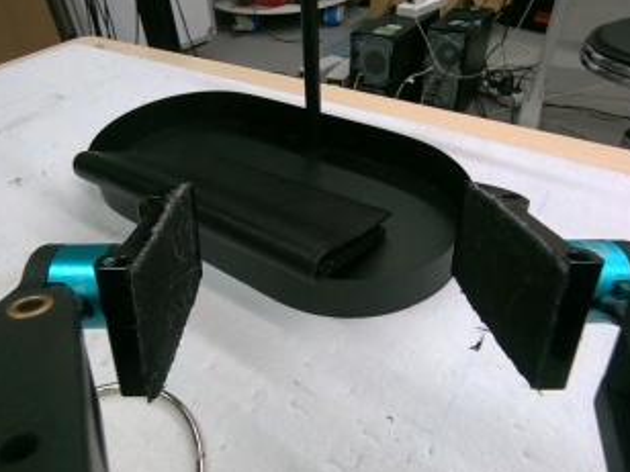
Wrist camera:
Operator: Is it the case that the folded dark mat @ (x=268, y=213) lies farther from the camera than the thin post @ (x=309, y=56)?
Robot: no
